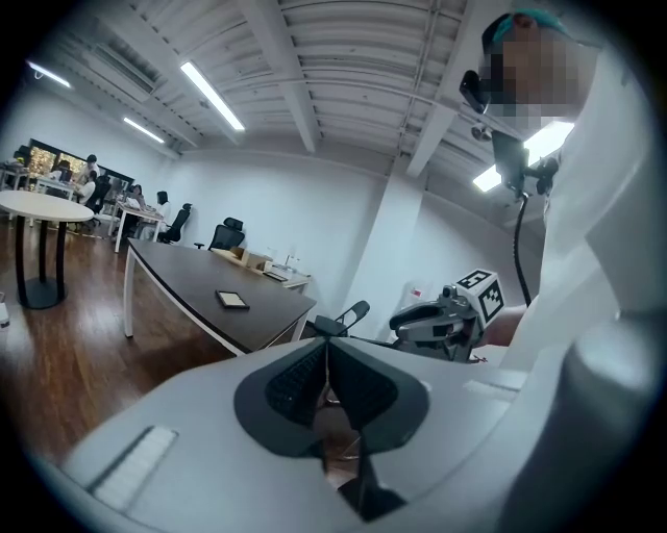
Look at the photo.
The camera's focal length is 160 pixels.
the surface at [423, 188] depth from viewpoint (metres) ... 1.89
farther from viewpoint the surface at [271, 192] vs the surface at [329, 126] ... surface at [271, 192]
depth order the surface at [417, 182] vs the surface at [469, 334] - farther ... surface at [417, 182]
